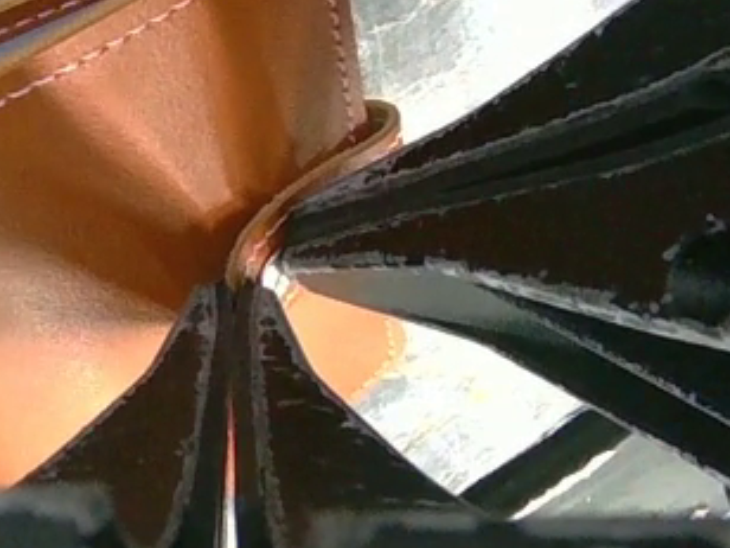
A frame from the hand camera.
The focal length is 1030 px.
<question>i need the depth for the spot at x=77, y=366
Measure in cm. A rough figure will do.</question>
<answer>14 cm.</answer>
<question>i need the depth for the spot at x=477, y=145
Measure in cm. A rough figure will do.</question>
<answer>12 cm.</answer>
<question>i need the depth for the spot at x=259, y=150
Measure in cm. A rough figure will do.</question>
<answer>14 cm.</answer>
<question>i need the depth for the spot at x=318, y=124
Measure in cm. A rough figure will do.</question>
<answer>15 cm.</answer>
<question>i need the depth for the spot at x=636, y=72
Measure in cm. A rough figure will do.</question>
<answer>10 cm.</answer>
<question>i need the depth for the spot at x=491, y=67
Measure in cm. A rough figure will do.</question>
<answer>18 cm.</answer>
